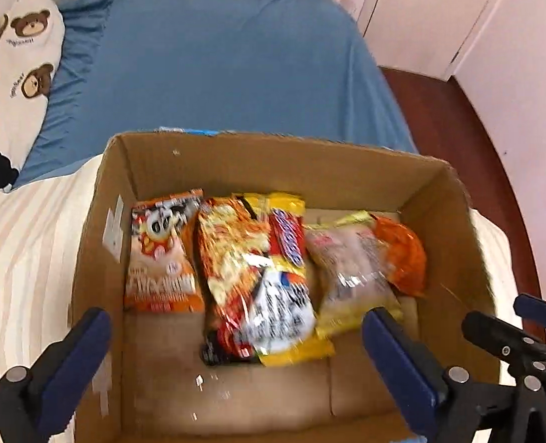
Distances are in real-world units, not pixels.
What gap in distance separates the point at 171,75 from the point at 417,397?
1.03 m

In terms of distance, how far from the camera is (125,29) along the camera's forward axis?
0.94 meters

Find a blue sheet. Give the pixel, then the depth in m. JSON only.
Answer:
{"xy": [228, 71], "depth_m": 0.910}

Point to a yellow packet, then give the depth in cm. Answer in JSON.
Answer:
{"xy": [283, 280], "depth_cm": 27.4}

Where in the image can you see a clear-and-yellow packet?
[348,275]

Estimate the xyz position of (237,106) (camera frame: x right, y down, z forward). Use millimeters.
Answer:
(-98, -334, 848)

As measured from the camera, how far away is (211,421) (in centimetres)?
23.4

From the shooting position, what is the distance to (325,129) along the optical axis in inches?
32.66

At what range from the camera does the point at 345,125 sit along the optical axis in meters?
0.84

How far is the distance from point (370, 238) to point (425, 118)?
1757mm

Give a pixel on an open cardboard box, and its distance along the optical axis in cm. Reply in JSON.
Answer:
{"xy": [468, 230], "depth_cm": 25.6}

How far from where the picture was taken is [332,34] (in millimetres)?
1054

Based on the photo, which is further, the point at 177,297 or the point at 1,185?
the point at 1,185

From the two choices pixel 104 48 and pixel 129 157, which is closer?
pixel 129 157

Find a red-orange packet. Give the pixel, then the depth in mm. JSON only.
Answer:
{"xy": [233, 260], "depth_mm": 277}

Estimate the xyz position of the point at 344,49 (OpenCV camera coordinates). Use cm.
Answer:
(28.7, -64.6, 101.6)

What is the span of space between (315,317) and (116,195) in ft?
0.71

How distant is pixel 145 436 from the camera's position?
0.687 ft

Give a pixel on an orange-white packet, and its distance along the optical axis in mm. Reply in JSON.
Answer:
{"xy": [163, 255], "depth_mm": 278}

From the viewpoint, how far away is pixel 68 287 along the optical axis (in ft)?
0.85

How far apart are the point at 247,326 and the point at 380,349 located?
0.18 m

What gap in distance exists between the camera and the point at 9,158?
2.101ft

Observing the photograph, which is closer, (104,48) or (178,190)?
(178,190)
